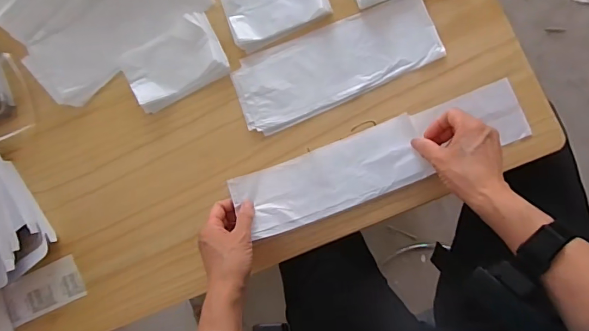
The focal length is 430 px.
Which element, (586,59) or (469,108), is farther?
(586,59)

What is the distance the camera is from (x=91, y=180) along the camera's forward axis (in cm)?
59.5

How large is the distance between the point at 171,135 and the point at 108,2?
0.642 ft

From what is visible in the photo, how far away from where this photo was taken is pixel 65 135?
596 millimetres

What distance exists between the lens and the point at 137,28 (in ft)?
1.90

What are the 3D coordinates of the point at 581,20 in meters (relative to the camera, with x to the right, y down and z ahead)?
(0.614, -0.310, 0.913)

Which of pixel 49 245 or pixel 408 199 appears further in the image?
pixel 49 245

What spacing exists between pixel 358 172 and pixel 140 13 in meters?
0.36

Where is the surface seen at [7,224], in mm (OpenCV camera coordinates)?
(-375, 77, 558)

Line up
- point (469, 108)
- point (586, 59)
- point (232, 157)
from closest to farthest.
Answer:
1. point (469, 108)
2. point (232, 157)
3. point (586, 59)

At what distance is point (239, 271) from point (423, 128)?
0.27 m

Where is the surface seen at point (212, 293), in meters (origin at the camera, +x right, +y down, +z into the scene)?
(-0.085, 0.132, 0.440)

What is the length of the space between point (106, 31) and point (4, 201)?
0.26 m

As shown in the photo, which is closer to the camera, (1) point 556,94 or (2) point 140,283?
(2) point 140,283

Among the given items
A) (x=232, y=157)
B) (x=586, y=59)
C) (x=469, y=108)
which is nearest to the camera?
(x=469, y=108)

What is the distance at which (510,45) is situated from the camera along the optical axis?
0.50m

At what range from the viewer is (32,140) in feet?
1.97

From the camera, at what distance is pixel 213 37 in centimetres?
55.5

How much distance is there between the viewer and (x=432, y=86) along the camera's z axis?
52.8 cm

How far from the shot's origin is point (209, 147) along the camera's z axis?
1.881 feet

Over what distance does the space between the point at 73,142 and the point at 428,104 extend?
1.574 ft

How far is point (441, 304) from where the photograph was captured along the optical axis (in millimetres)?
587

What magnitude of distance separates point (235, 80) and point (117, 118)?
17.5 cm
